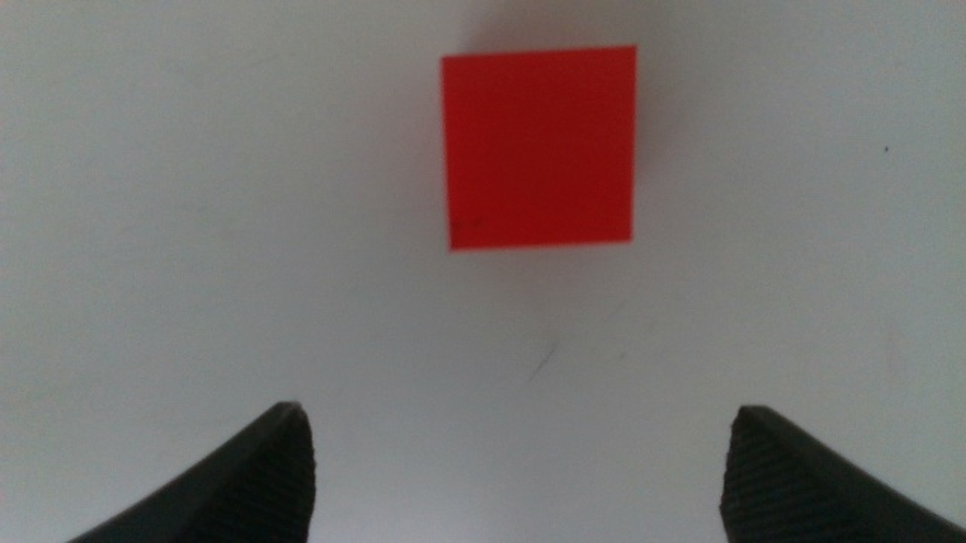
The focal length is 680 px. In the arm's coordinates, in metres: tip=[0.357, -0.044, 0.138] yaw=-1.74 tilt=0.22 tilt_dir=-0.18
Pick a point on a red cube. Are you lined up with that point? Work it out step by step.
Red cube: pixel (539, 145)
Spot straight below the gripper: (500, 324)
Offset right in the image ≈ 0.008 m
Offset up in the image ≈ 0.057 m
Image right, in the arm's axes = (cos(yaw), sin(yaw)) = (cos(-1.74), sin(-1.74)) = (-0.168, -0.986)
Image up, in the arm's axes = (-sin(yaw), cos(yaw)) = (0.986, -0.168)
Move = offset right × image right + offset up × image up = 0.008 × (-0.168, -0.986) + 0.057 × (0.986, -0.168) = (0.055, -0.017) m
Goal = tip + move = (0.357, -0.044) + (0.055, -0.017) = (0.412, -0.061) m
Distance to move = √(0.055² + (-0.017)²) = 0.058 m
Lined up (within 0.02 m)? 0.058 ≥ 0.02, so no
